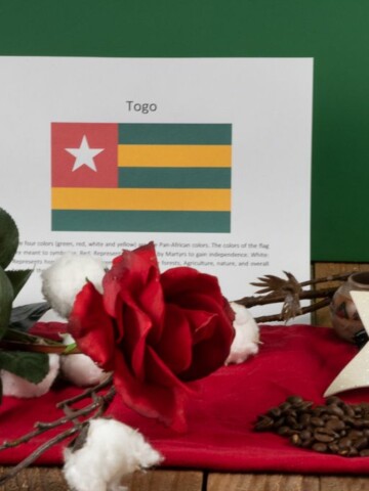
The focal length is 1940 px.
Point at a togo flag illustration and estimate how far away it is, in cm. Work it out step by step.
Position in the image: (141, 176)
Opposite edges: (51, 174), (230, 180)
Apparent span = sqrt((230 - 51)**2 + (180 - 174)**2) = 179 px
True span ~ 15.5 cm
Depth = focal length * true span / apparent span = 1940 * 15.5 / 179 = 168.0 cm
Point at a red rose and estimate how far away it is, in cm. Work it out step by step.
Position in the image: (153, 330)
Opposite edges: (114, 261), (183, 427)
Apparent span = sqrt((183 - 114)**2 + (427 - 261)**2) = 180 px
True span ~ 11.7 cm
Depth = focal length * true span / apparent span = 1940 * 11.7 / 180 = 126.1 cm
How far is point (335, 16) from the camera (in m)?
1.784
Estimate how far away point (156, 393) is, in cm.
127.2
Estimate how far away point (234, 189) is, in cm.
167.4
